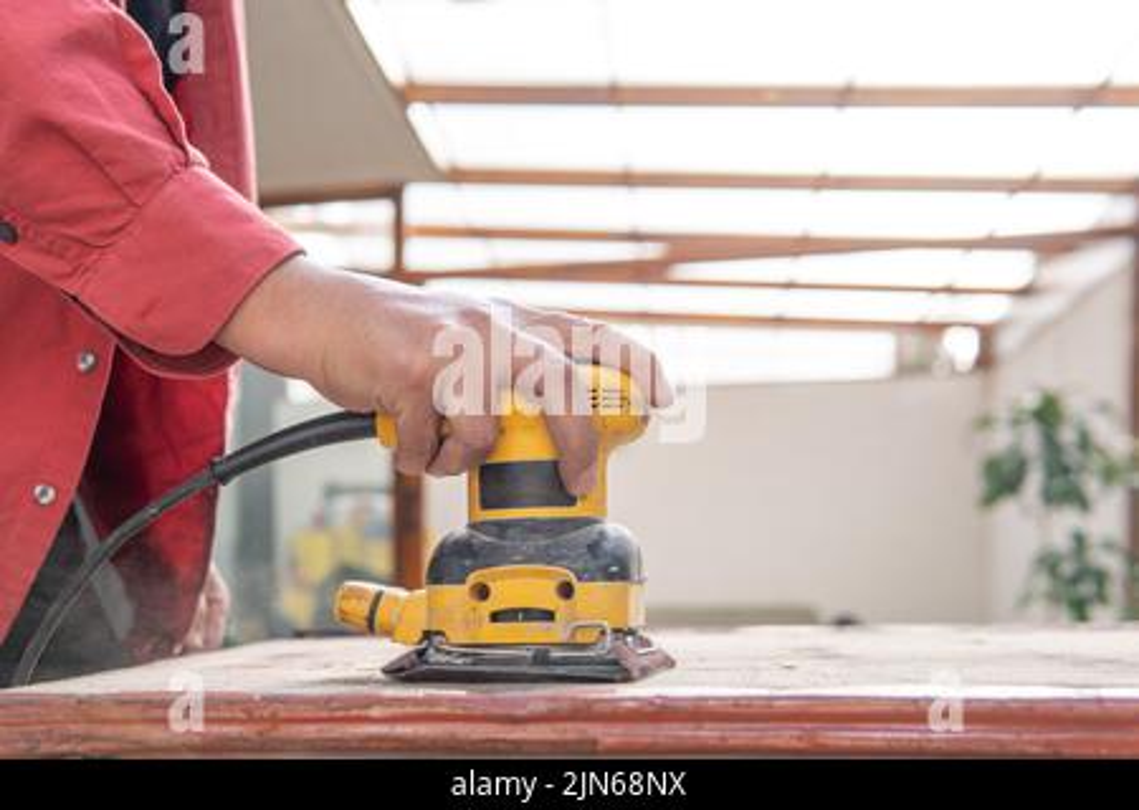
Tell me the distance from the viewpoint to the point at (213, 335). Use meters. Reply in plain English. The estimated depth of the point at (213, 335) from the camera is 0.958 meters.
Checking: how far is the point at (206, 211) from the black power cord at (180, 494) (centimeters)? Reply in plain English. The actual distance between the point at (206, 211) and the black power cord at (180, 494) is close to 13.3 centimeters.
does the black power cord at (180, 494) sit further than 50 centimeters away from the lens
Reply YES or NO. YES
